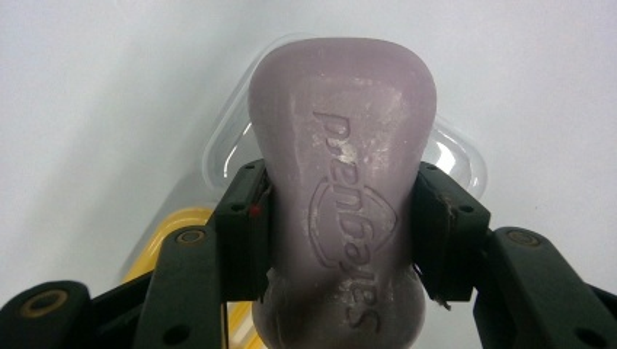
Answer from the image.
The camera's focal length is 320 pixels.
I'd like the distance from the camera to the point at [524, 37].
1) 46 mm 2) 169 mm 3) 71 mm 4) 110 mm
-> 2
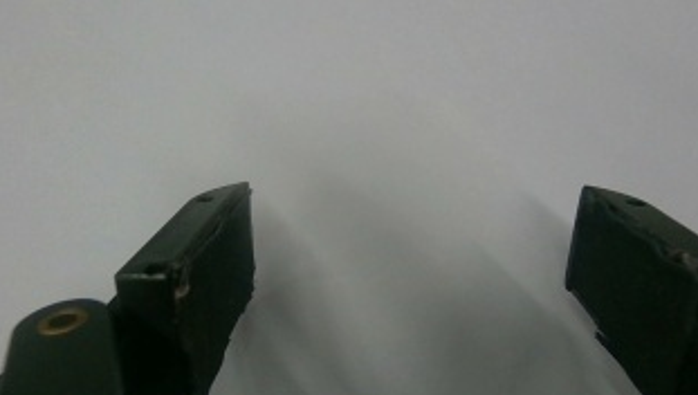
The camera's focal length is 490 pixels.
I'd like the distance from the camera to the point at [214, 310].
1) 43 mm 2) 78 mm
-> 2
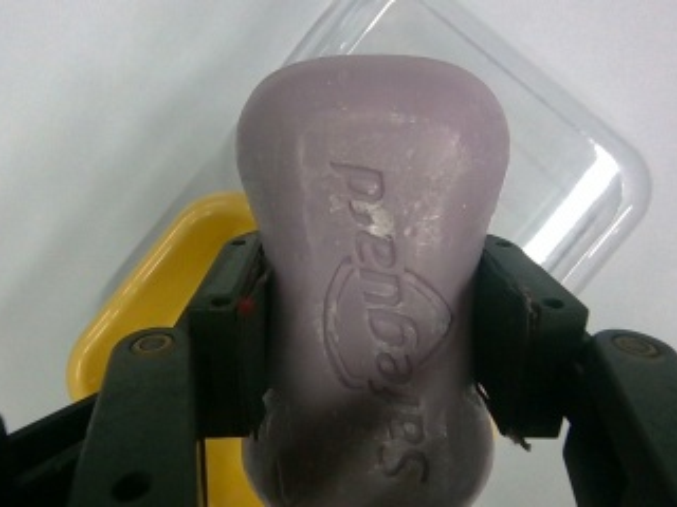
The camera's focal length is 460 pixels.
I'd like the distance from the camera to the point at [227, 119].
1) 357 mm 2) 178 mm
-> 2
